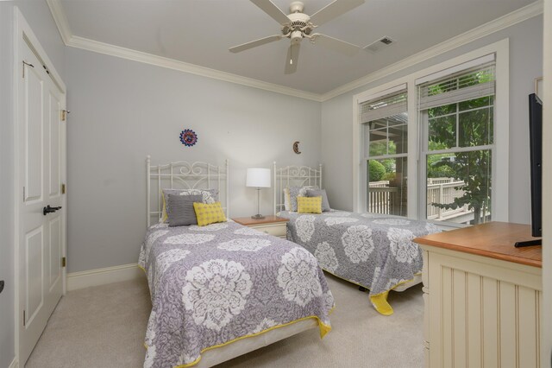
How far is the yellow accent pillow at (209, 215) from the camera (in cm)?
290.0
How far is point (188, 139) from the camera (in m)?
3.46
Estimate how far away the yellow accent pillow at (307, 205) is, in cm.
377.3
